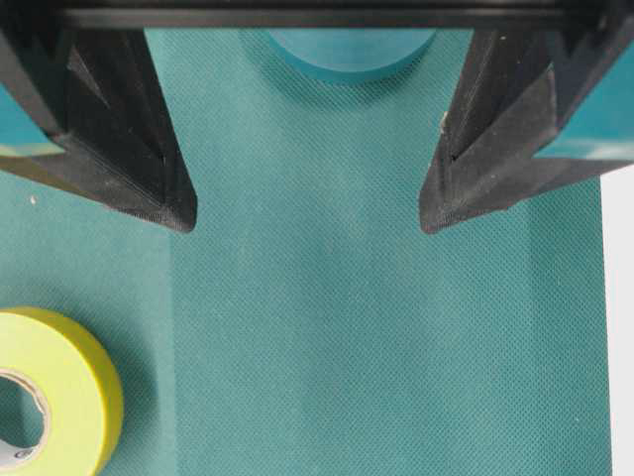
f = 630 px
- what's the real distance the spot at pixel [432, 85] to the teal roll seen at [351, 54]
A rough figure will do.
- ~3 centimetres
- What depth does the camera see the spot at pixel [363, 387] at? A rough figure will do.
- ~23 centimetres
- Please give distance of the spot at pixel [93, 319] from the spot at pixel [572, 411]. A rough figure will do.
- ~18 centimetres
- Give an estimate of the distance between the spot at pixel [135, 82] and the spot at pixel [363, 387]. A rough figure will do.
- ~14 centimetres
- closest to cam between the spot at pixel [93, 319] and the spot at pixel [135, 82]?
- the spot at pixel [135, 82]
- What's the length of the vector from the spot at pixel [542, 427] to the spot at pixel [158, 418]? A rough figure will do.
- ~14 centimetres
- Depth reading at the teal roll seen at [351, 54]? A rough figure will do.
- ~23 centimetres
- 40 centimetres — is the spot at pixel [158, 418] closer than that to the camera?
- yep
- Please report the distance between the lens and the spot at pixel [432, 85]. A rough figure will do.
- ~23 centimetres
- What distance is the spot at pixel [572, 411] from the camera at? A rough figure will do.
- ~23 centimetres
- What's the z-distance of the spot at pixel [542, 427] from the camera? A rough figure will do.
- ~23 centimetres
